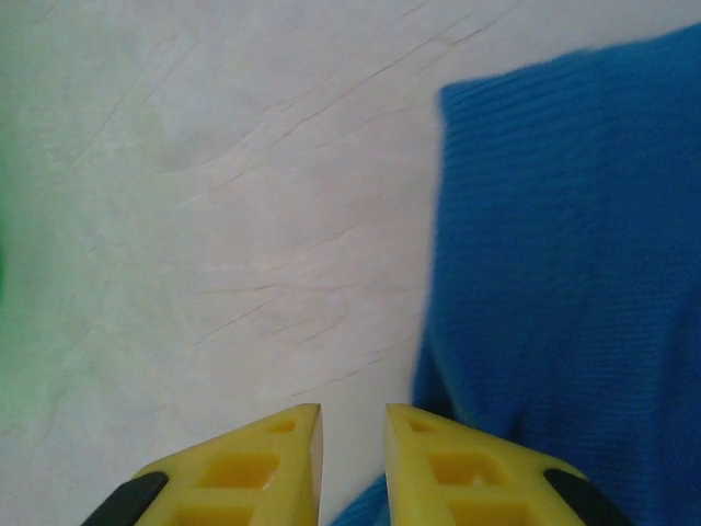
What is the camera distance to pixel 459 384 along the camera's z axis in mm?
99

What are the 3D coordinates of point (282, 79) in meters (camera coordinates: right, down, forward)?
(-0.019, -0.054, 0.126)

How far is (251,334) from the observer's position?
13.6 cm

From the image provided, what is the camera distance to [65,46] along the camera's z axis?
0.600 ft

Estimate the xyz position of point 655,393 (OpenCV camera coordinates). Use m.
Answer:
(0.059, 0.025, 0.081)

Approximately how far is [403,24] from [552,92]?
0.135 feet

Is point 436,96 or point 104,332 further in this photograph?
point 104,332

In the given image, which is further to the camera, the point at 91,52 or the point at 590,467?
the point at 91,52

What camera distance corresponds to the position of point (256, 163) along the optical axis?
0.13m

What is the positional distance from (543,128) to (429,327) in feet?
0.17

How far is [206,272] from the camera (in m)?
0.14

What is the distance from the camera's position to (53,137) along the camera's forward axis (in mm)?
191

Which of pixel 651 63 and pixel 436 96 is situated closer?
pixel 651 63

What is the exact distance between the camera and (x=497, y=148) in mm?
94

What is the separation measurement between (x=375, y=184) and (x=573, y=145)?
4.6 centimetres

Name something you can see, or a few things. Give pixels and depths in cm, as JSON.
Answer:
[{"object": "blue cloth", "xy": [570, 242], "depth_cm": 8.7}]

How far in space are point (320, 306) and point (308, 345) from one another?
0.50 inches

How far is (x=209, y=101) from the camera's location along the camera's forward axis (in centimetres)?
14.1
